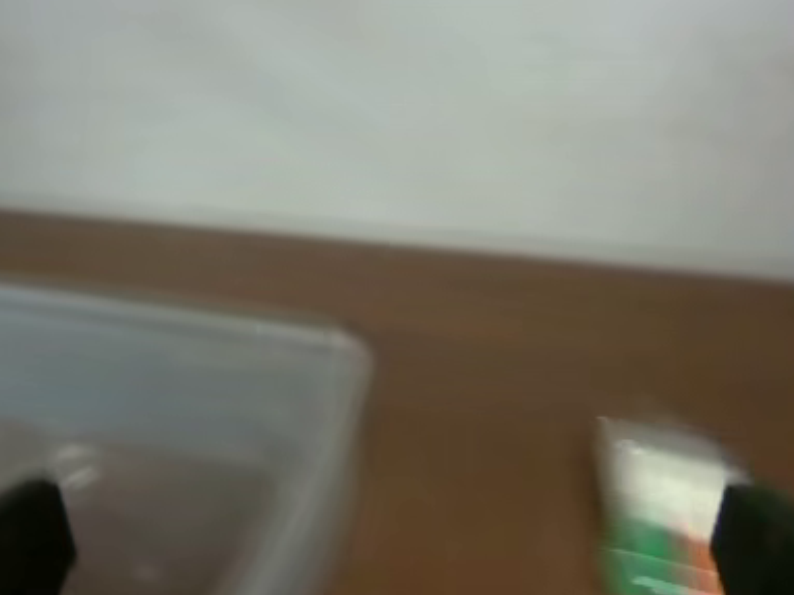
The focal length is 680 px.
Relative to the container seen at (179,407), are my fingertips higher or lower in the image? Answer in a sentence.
The fingertips are lower in the image.
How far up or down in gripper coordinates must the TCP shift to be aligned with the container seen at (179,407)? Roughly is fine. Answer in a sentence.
In the tool frame, the vertical correction needed to align with the container seen at (179,407) is 18cm down.
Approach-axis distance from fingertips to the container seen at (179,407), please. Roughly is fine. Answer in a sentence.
In the gripper's forward direction, the gap from the tips to the container seen at (179,407) measures 26cm.
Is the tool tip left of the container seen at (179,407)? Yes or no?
no
